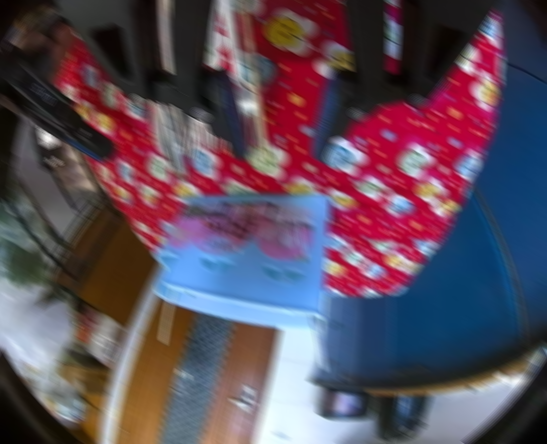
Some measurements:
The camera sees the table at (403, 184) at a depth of 19.5 centimetres.
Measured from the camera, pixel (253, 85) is 15.5 centimetres away.
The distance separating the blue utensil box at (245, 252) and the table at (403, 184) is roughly 17.5 centimetres.
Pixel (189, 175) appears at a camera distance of 24.0 centimetres.
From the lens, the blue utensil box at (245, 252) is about 18.4 centimetres away.
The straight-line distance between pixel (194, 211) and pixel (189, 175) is 4.5 centimetres.
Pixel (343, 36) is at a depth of 11.3 centimetres.
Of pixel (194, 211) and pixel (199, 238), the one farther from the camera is pixel (194, 211).
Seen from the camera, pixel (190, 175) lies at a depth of 24.0 centimetres.
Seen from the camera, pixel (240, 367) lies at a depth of 100.3 centimetres.
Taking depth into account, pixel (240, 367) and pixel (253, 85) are 137.0 centimetres apart.
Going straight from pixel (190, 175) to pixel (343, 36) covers 22.0 centimetres.
